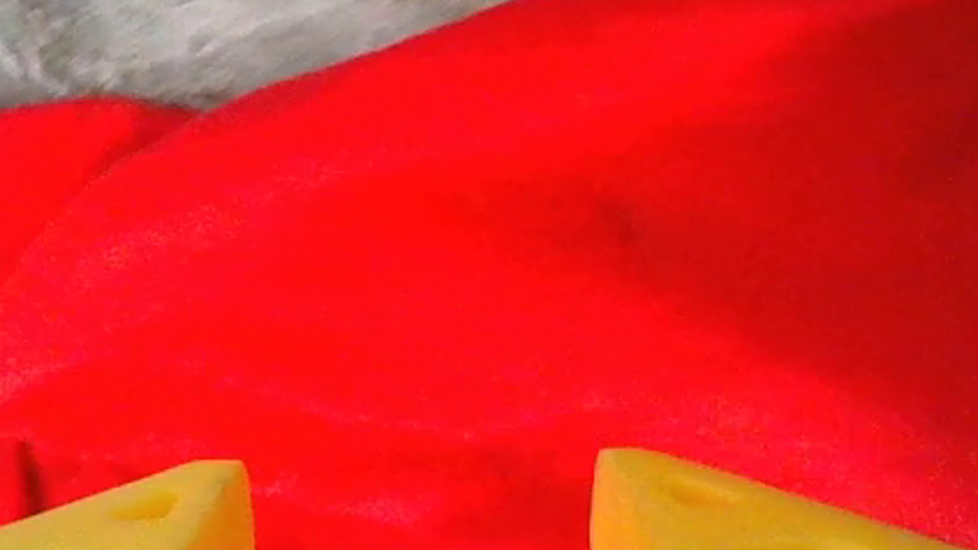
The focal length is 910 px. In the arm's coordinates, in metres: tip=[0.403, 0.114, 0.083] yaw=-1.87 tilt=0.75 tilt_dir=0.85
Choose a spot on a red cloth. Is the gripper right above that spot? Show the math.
Red cloth: pixel (775, 199)
Going straight down, the gripper lands at: (673, 332)
Offset right in the image ≈ 0.014 m
Offset up in the image ≈ 0.023 m
Image right, in the arm's axes = (cos(yaw), sin(yaw)) = (cos(-1.87), sin(-1.87)) = (-0.295, -0.956)
Image up, in the arm's axes = (-sin(yaw), cos(yaw)) = (0.956, -0.295)
Move = offset right · image right + offset up · image up = 0.014 · (-0.295, -0.956) + 0.023 · (0.956, -0.295) = (0.018, -0.020) m
Goal = tip + move = (0.403, 0.114) + (0.018, -0.020) = (0.421, 0.094) m
Length of the move = √(0.018² + (-0.020)²) = 0.027 m
Lined up (within 0.02 m)? 0.027 ≥ 0.02, so no
